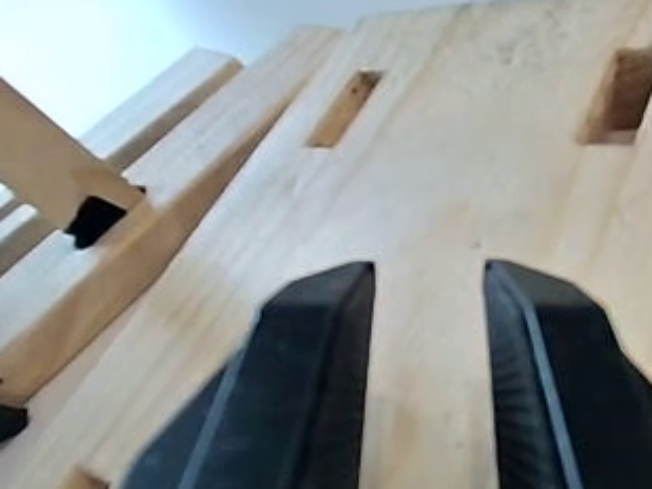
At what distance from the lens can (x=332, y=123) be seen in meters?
0.196

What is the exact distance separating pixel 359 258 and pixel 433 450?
5.3cm

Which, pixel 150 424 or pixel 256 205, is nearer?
pixel 150 424

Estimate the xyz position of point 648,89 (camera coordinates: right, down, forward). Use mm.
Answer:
(79, -38, 149)

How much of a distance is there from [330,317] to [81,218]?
0.534 feet

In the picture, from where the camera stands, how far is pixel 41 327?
0.211 metres

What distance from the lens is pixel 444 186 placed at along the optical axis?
0.151 metres

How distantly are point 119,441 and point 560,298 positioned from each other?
0.107 metres

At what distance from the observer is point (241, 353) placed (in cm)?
7.6

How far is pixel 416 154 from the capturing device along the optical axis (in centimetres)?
16.4

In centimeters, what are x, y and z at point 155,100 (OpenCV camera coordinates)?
(-7.0, -6.0, 28.3)

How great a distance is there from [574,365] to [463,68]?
129 mm

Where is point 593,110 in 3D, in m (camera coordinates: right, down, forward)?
(0.063, -0.032, 0.145)

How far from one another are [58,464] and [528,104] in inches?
5.44

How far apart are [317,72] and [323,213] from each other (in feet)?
0.238

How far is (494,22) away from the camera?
0.188 m

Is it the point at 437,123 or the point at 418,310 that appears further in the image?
the point at 437,123

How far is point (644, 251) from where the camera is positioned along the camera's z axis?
0.367ft

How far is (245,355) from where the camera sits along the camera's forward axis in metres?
0.075

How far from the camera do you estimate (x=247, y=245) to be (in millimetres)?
171
